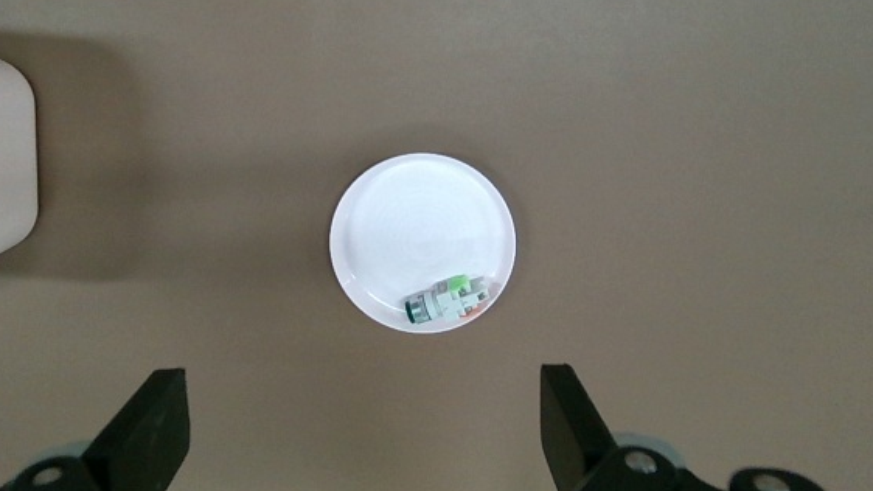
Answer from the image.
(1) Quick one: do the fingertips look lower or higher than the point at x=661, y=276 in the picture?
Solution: lower
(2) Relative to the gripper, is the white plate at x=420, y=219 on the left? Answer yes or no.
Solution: no
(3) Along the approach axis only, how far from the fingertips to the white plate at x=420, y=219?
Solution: 44.1 cm
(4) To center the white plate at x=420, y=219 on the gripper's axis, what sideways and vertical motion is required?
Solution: 3.1 cm right, 5.3 cm down
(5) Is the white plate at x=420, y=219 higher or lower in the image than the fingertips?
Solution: higher
